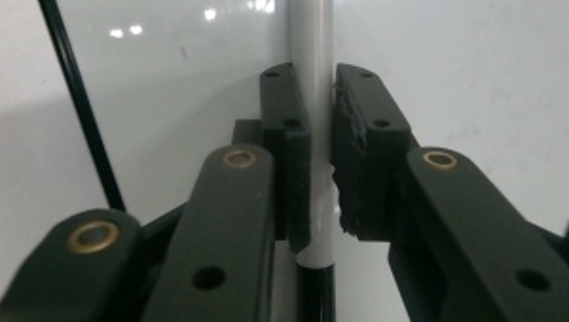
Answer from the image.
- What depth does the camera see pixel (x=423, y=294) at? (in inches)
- approximately 2.9 in
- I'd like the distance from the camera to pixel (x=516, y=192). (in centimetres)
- approximately 14.7 cm
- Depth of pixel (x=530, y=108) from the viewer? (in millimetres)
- approximately 144 mm
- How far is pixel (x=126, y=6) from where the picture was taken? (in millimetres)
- approximately 90 mm
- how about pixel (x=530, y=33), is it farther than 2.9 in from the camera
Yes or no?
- yes
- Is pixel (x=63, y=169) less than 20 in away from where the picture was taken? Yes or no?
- yes
